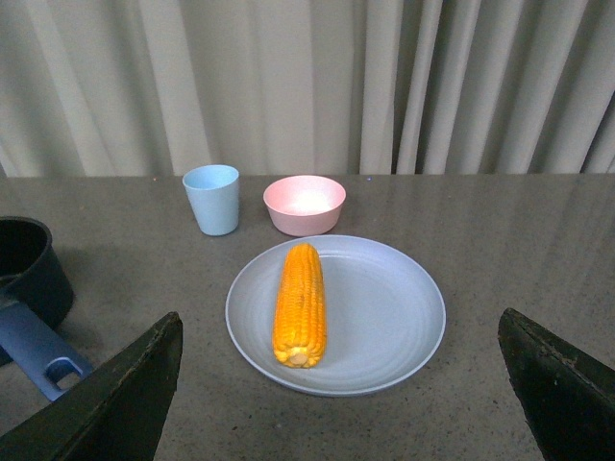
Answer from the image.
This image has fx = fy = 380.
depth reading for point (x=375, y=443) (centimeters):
30.0
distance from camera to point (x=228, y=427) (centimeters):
31.2
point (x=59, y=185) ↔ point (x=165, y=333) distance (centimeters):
73.9
